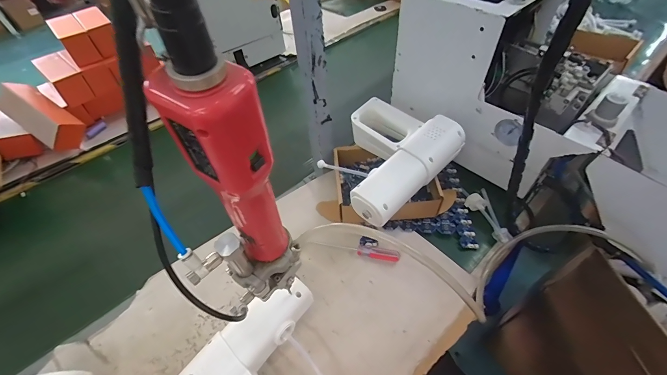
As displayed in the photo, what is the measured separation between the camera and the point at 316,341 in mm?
413

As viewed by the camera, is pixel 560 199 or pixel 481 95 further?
pixel 560 199

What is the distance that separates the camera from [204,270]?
19.5 centimetres

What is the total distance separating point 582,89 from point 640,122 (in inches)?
7.33

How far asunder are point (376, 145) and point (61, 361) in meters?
0.535

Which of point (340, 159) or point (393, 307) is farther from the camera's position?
point (340, 159)

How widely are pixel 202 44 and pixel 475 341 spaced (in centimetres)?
123.0

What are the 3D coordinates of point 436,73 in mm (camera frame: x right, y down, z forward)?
(175, -194, 526)

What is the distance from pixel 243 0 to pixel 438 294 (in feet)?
2.650

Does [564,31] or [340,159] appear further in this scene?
[340,159]

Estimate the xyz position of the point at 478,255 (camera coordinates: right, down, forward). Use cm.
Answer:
(22.8, 10.7, 48.7)

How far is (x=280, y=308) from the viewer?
0.380 m

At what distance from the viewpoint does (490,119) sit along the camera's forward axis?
49.6 centimetres

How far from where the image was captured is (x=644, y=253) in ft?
1.459

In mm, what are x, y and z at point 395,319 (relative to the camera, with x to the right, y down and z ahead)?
(86, 183, 431)

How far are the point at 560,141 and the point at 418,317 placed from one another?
318mm

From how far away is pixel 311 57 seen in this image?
429mm

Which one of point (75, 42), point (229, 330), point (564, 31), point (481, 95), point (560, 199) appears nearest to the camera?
point (564, 31)

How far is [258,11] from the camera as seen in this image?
804 millimetres

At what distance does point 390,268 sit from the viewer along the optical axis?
0.472m

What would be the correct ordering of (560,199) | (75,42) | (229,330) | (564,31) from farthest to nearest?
1. (75,42)
2. (560,199)
3. (229,330)
4. (564,31)

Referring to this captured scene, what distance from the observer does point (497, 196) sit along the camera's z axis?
54.0cm

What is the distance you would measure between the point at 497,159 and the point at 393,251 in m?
0.245
